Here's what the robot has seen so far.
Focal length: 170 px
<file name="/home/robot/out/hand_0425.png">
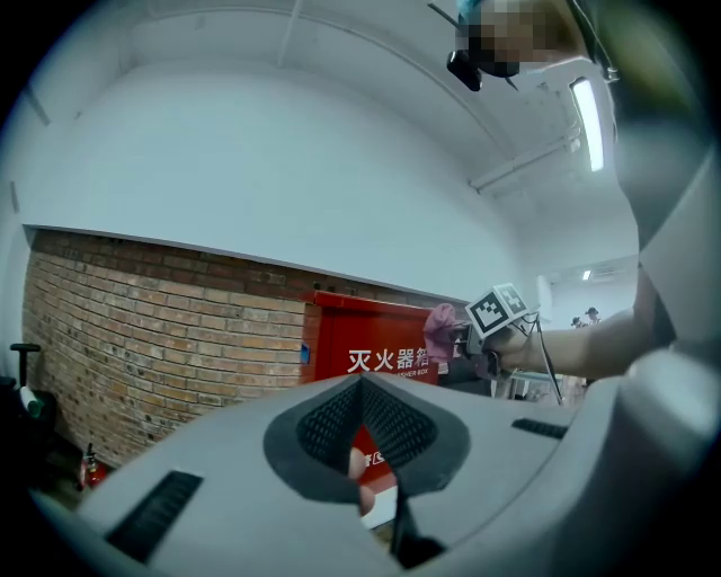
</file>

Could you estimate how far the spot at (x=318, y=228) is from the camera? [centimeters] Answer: About 73.6 cm from the camera.
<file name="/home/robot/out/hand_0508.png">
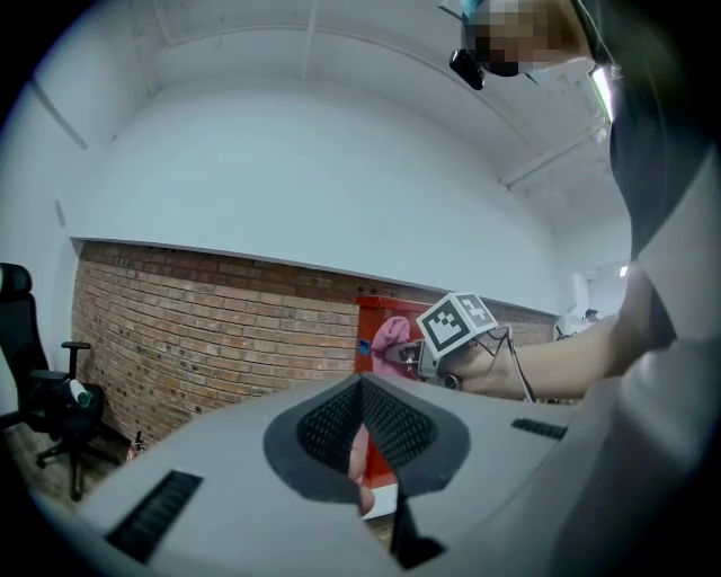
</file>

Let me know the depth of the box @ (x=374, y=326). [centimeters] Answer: Depth: 40.1 cm.
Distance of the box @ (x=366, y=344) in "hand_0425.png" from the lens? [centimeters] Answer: Roughly 32.3 cm.
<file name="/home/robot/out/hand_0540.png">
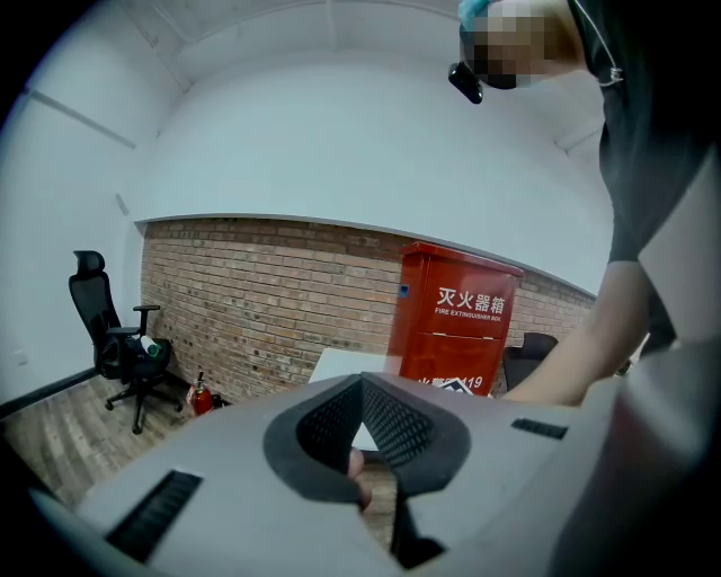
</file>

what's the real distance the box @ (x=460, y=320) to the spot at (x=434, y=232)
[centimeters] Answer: I'd say 55.6 cm.
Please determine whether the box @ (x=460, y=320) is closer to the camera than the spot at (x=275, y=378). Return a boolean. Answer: True
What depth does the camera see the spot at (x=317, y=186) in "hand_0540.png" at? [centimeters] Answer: Depth: 78.0 cm.
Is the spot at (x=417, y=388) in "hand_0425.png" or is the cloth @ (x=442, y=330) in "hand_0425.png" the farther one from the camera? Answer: The cloth @ (x=442, y=330) in "hand_0425.png" is the farther one.
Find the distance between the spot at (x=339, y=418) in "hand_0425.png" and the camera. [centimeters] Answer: Its depth is about 8.2 cm.
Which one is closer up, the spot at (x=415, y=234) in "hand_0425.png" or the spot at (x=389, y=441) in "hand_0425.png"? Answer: The nearer one is the spot at (x=389, y=441) in "hand_0425.png".
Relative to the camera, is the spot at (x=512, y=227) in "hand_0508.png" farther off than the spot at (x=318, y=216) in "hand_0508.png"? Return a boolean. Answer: True
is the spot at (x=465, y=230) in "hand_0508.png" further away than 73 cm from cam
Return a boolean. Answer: True
